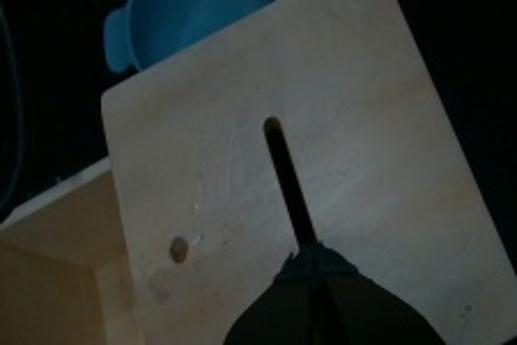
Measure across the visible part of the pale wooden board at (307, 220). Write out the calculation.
True size: about 14.5 cm
Edges: (138, 294), (461, 154)
Apparent size = sqrt((461 - 138)^2 + (294 - 154)^2) = 352 px
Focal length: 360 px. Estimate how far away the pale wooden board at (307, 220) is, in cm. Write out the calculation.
Distance = focal length * true size / apparent size = 360 * 14.5 / 352 = 14.8 cm
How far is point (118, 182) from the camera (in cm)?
16.6
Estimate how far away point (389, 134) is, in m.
0.16
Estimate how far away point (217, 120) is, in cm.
16.7
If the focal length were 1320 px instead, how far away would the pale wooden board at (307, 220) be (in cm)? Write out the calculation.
Distance = focal length * true size / apparent size = 1320 * 14.5 / 352 = 54.4 cm
